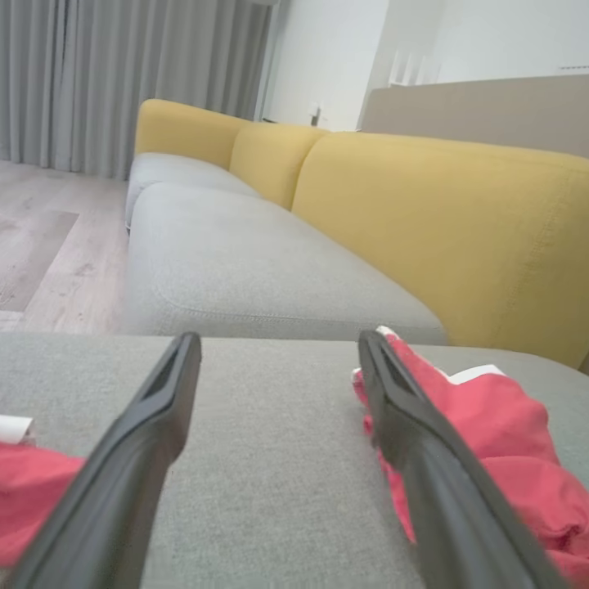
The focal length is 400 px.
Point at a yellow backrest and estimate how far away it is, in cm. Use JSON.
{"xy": [500, 227], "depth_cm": 72.7}
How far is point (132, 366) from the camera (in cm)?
33.0
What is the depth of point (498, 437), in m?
0.260
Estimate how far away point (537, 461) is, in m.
0.242
